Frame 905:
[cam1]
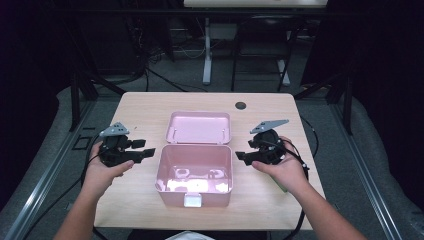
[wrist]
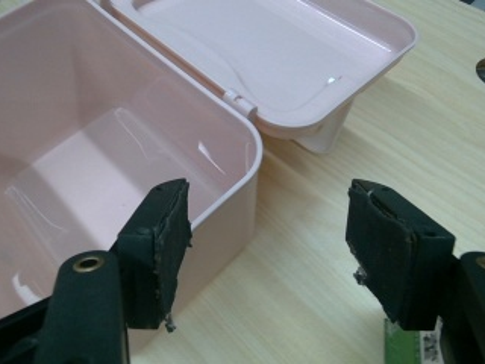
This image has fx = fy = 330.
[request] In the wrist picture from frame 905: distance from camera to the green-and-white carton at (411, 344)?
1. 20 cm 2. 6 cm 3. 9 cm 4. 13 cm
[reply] 1. 20 cm
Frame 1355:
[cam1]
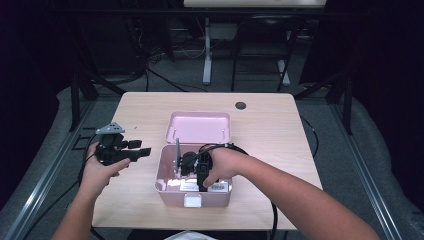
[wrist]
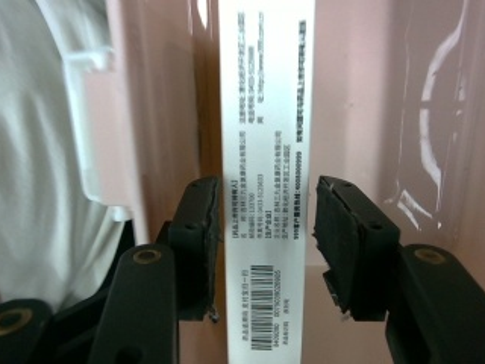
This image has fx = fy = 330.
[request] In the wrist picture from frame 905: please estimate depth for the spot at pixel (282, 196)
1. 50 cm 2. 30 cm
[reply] 2. 30 cm
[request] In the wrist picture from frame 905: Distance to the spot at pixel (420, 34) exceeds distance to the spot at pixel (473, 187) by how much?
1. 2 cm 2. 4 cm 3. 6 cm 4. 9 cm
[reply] 4. 9 cm
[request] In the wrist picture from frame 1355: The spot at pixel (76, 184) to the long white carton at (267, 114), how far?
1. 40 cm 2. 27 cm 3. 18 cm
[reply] 3. 18 cm
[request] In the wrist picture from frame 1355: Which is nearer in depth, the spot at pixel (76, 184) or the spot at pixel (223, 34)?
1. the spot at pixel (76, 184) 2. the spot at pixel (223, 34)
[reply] 2. the spot at pixel (223, 34)
